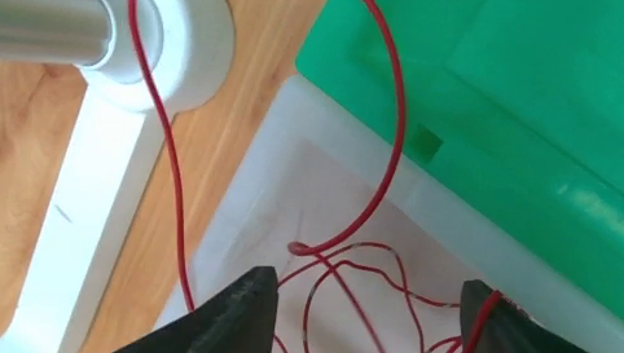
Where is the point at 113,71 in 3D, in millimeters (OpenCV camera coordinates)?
(-69, -36, 207)

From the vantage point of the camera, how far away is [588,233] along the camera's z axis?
108 mm

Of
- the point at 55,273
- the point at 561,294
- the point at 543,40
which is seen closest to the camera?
the point at 561,294

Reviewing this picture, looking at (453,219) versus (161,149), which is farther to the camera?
(161,149)

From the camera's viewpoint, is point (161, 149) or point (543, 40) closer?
point (543, 40)

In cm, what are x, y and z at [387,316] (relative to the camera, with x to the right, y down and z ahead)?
(2.9, 5.3, 20.5)

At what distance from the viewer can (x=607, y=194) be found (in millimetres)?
162

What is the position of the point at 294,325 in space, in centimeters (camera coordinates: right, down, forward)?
(-0.7, 5.9, 21.9)

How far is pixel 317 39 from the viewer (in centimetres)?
12.1

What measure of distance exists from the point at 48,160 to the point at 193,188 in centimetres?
8.8

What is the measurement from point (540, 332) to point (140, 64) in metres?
0.157

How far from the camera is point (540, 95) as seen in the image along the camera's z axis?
171mm

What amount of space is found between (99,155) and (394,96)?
0.158 meters

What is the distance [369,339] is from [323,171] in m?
0.107

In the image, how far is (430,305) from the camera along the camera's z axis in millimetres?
197

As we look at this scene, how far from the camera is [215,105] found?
23.4cm

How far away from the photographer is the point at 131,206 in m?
0.254

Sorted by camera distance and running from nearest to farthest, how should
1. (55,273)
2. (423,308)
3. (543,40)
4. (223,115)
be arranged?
(543,40)
(423,308)
(223,115)
(55,273)

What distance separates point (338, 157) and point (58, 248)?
18.2cm

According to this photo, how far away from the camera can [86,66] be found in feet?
0.662

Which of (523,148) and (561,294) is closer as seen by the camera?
(561,294)

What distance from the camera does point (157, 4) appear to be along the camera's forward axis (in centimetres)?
20.6

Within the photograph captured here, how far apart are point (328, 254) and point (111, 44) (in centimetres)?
10.4
